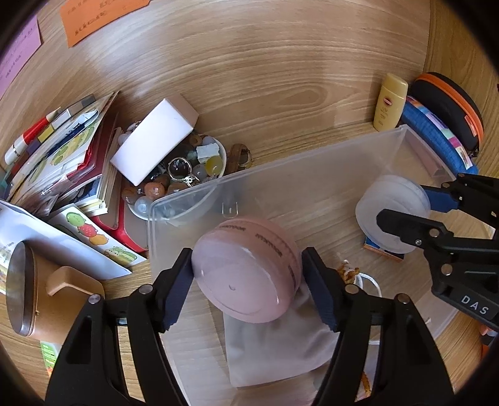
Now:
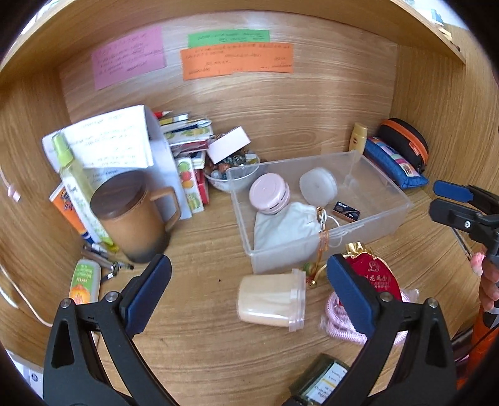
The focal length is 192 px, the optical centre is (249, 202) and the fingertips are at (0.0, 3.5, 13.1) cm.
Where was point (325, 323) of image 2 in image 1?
out of view
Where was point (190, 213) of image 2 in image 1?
[126, 270]
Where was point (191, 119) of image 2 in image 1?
[79, 114]
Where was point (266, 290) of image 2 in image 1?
out of view
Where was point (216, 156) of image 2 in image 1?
[134, 174]
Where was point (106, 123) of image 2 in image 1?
out of view
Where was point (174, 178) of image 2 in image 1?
[71, 241]
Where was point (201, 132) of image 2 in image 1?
[76, 146]
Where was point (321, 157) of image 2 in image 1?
[354, 143]
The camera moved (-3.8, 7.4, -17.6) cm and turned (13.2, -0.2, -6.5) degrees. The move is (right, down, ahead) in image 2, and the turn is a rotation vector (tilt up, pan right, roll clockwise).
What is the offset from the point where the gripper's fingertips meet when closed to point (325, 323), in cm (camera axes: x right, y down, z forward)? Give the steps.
In image 1: out of view, so can't triangulate
Depth by eye ≈ 17.8 cm
Right of the camera ≈ 8.8 cm
Down from the camera ≈ 14.0 cm
Offset = (right, down, depth) − fingertips = (8.8, 14.0, 17.8) − (0.0, 3.5, 13.1) = (8.8, 10.5, 4.7) cm
Between the fingers? no
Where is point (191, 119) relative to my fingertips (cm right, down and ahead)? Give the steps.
In image 1: (79, 114)
Lens distortion: too large to triangulate
Depth by eye ≈ 29.5 cm
Right of the camera ≈ -9.9 cm
Down from the camera ≈ -14.0 cm
Offset = (right, down, depth) − fingertips = (-9.9, -14.0, 29.5) − (0.0, 3.5, 13.1) = (-9.9, -17.5, 16.4) cm
Between the fingers? no
